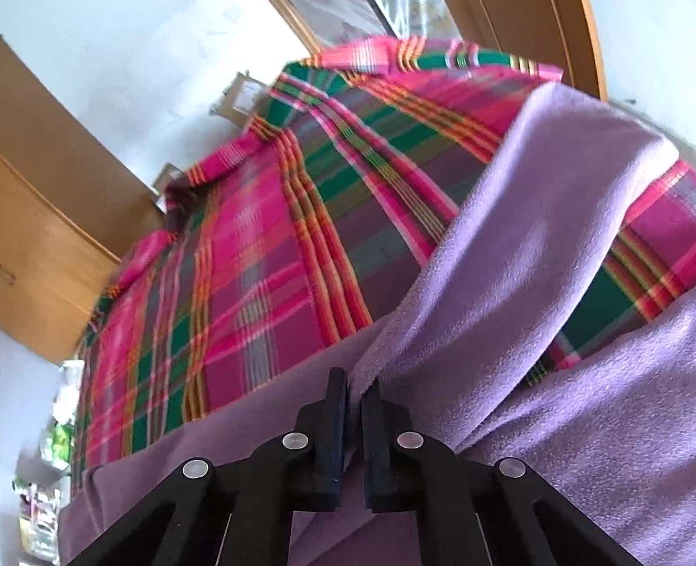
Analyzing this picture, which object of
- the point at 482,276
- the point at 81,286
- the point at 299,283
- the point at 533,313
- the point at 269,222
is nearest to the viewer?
the point at 533,313

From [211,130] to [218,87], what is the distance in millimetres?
195

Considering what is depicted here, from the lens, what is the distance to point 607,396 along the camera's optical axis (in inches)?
3.33

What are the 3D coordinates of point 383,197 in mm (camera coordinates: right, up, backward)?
(25, 61, -225)

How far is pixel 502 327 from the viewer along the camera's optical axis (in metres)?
0.117

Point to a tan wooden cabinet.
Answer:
[7, 194]

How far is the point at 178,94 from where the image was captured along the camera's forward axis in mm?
1058

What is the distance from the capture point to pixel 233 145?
1.386 feet

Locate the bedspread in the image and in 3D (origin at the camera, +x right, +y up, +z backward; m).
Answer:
(274, 257), at (-0.058, 0.020, -0.253)

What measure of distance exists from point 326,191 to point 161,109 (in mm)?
1303

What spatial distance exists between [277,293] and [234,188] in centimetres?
24.5

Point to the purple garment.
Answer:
(647, 378)

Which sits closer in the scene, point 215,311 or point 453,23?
point 215,311

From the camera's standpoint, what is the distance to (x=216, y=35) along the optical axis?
0.940m

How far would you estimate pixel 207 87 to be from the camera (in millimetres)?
1081

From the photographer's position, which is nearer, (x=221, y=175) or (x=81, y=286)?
(x=221, y=175)

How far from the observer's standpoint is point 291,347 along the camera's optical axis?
7.56 inches

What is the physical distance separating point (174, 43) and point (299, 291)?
1368 mm

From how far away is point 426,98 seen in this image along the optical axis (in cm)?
28.1

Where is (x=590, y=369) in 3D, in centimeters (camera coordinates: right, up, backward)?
(8.8, -3.1, -9.0)
